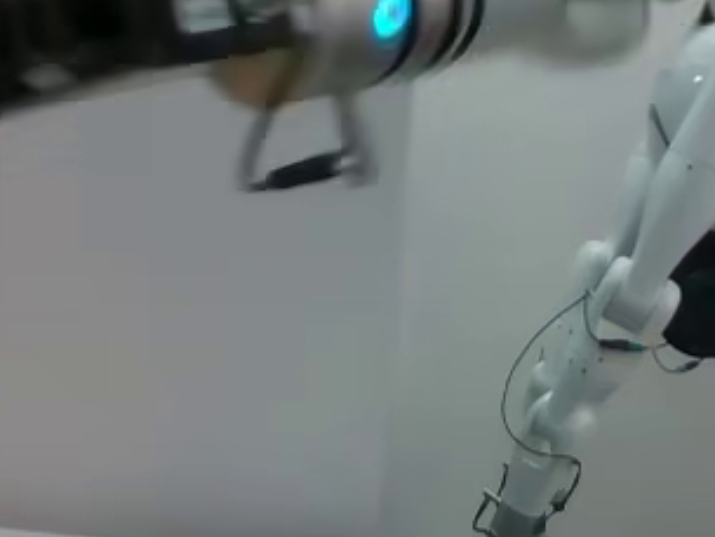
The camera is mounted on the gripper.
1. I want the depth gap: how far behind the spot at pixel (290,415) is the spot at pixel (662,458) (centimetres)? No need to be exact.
It's 160 cm deeper.
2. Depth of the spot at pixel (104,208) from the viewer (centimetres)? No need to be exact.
Its depth is about 80 cm.
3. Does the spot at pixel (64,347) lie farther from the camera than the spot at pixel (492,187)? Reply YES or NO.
NO
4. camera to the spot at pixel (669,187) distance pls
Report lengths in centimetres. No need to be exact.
179 cm, roughly.
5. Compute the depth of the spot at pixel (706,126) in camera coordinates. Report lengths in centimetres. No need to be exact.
Roughly 180 cm from the viewpoint.
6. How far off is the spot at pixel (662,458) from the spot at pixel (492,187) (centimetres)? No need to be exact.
Straight line: 54 cm.
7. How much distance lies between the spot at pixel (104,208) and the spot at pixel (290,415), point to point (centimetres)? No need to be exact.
Approximately 16 cm.
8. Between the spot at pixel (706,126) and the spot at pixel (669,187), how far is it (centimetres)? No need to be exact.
It comes to 9 cm.
